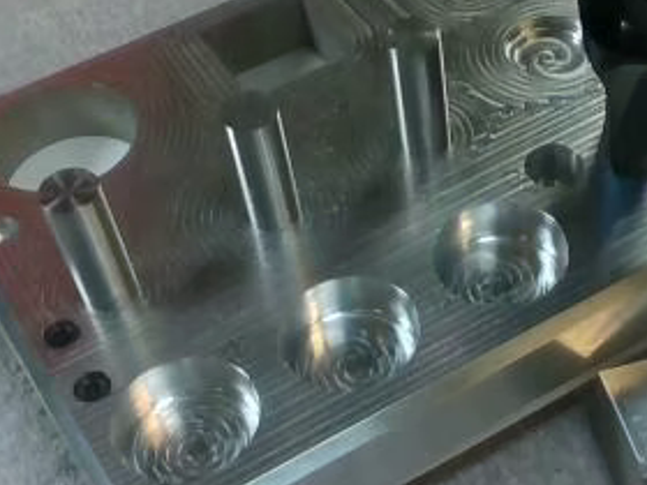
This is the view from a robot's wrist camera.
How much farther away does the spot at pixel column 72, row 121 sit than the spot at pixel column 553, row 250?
3.0 inches.

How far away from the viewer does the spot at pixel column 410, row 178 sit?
I'd say 17.4 inches.

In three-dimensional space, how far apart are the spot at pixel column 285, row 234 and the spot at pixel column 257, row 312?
About 1.2 inches.

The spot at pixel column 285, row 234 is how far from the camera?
Around 17.1 inches.

